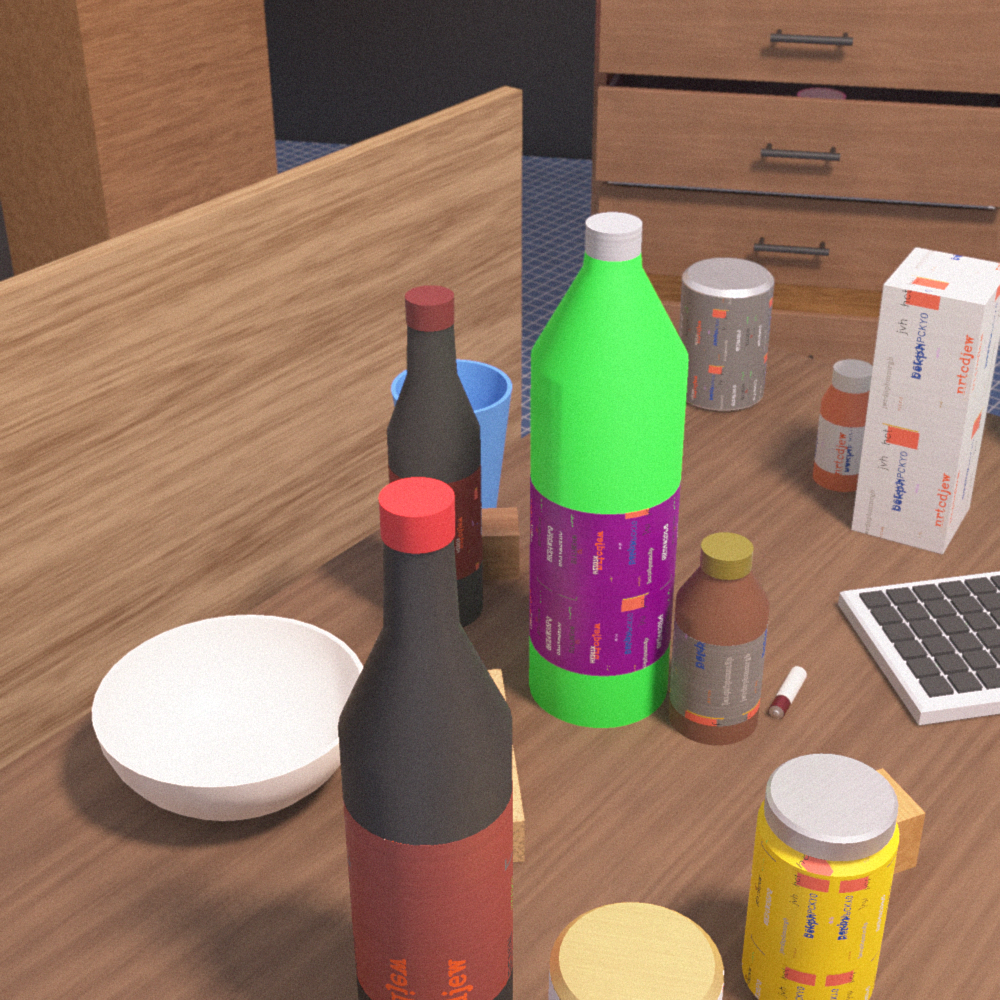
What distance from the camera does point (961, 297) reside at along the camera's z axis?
103.7cm

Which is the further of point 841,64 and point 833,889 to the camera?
point 841,64

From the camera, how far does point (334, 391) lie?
1.418 metres

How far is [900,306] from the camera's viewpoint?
1.059 m

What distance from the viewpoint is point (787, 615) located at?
3.511 ft

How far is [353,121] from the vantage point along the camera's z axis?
12.467 ft

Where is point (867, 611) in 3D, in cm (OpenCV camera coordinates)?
(24.4, 7.4, 105.0)

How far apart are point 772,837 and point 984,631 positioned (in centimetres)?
35.0

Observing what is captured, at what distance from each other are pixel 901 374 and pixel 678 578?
207mm

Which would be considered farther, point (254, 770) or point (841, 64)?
point (841, 64)

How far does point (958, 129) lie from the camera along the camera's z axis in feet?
6.930

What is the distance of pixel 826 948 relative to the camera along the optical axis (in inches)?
29.32

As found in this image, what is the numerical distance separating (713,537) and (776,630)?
160 mm

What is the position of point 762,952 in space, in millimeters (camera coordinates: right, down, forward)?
(127, 220, 768)

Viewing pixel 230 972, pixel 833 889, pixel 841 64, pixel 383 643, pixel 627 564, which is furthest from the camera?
pixel 841 64

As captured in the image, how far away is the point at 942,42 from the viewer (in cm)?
206.4

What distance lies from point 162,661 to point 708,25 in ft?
4.749
